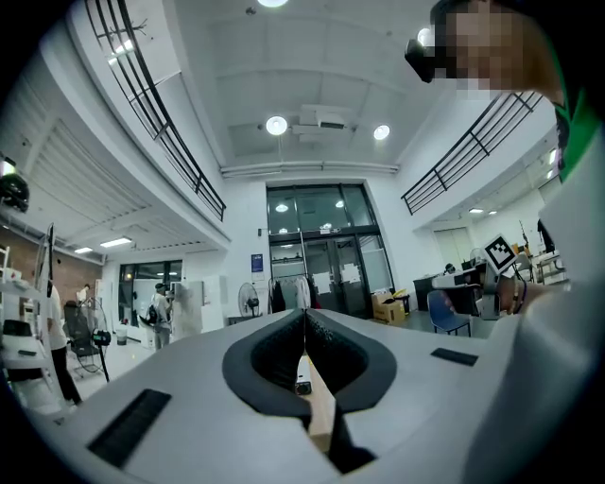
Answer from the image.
Question: 2 meters: is the surface at (186,333) farther than that from the camera? Answer yes or no.
Answer: Yes

Question: For this image, is the surface at (310,111) less than 2 meters away from the camera? Answer yes or no.
Answer: No

Question: Could you figure out which of the surface at (251,114) and the surface at (222,187) is farther away?
Answer: The surface at (222,187)

Question: What's the straight distance from the surface at (199,207) over to the surface at (186,333)? Roughly is fine.
Answer: Approximately 2.9 meters

Question: Give me the difference in range between the surface at (293,267) and the surface at (199,207), the first being farther. Roughly is fine.
Answer: Approximately 1.8 meters

Question: The surface at (222,187) to the surface at (256,137), how far? Roughly is fine.
Answer: Approximately 2.0 meters

